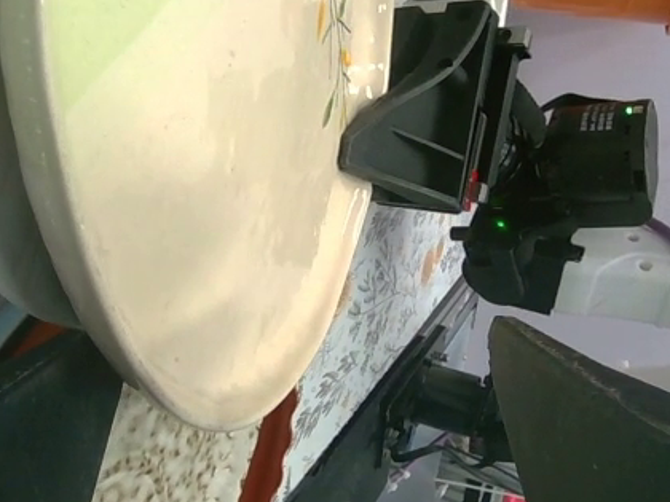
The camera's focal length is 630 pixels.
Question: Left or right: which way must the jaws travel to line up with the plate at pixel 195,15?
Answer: Should be left.

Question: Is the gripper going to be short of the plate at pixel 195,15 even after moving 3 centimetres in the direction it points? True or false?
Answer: true

